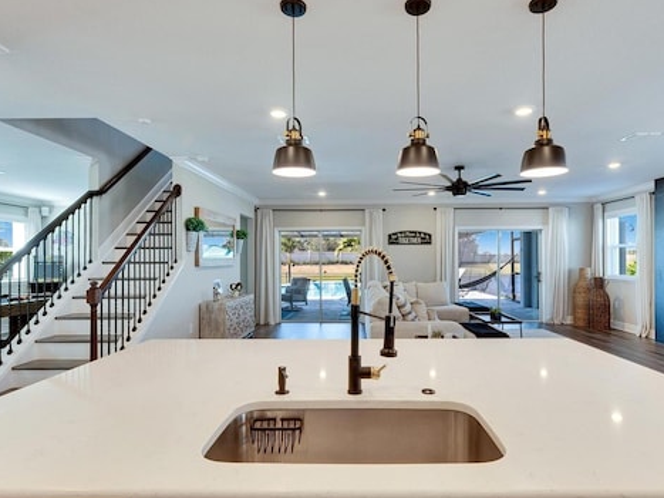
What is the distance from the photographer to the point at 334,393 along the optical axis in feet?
4.53

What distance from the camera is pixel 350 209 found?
27.7 feet

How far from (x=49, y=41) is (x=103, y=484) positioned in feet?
7.79

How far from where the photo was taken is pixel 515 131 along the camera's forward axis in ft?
12.0

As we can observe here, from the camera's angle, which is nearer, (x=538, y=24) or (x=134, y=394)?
(x=134, y=394)

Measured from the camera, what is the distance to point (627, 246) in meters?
7.19

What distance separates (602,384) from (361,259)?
96 centimetres

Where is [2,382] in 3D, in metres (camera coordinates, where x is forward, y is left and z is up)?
(3.60, 2.82, -1.14)

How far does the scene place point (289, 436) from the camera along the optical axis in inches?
53.4

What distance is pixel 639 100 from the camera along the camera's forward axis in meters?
2.87

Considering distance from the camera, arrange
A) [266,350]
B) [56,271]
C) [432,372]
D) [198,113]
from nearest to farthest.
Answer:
[432,372], [266,350], [198,113], [56,271]

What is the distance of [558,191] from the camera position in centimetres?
702

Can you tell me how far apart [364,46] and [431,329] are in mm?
2615

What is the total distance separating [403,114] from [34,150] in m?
4.43

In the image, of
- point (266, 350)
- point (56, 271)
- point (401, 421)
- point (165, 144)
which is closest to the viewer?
point (401, 421)

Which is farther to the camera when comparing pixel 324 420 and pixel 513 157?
pixel 513 157

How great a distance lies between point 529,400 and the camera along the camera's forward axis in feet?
4.10

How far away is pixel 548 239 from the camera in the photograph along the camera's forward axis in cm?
802

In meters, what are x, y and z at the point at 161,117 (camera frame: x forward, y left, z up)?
(3.45, 1.42, 1.10)

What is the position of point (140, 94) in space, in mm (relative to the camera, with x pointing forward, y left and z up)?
(2955, 1365, 1106)

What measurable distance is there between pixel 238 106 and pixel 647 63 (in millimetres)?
2718

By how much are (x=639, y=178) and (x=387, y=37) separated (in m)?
5.71
